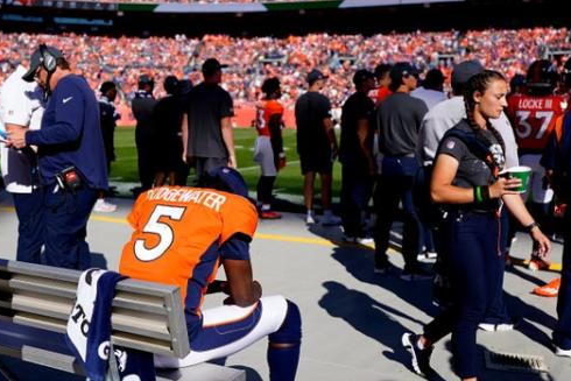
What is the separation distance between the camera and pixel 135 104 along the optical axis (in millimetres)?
9934

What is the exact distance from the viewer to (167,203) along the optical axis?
3.21m

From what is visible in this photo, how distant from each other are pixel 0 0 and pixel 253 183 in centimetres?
3063

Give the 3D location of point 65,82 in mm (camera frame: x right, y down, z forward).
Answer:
(-1511, -748, 4758)

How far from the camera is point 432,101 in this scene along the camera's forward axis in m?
7.46

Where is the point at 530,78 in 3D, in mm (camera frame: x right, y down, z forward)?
(2279, -1056, 7096)

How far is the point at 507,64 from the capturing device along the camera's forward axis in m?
35.7

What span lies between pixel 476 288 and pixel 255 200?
6.90 metres

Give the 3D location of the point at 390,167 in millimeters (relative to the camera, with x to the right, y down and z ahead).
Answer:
(1006, -228, 7158)

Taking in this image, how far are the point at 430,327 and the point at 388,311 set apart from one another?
1510mm

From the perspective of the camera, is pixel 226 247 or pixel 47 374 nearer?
pixel 226 247

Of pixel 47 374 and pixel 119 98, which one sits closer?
pixel 47 374

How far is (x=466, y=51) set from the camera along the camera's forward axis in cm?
3758

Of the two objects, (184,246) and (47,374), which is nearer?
(184,246)

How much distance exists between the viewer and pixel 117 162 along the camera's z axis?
16.4m

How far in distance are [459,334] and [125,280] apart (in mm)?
2100

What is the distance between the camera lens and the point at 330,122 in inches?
347

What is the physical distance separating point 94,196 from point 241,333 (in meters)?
2.06

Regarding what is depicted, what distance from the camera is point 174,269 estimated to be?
120 inches

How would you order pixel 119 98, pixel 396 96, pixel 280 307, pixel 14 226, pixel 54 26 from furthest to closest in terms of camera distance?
pixel 54 26 → pixel 119 98 → pixel 14 226 → pixel 396 96 → pixel 280 307

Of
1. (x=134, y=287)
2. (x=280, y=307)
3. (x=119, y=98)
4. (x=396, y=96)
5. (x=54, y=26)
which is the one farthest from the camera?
(x=54, y=26)

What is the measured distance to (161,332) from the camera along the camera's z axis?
2835 mm

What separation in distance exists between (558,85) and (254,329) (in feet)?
20.2
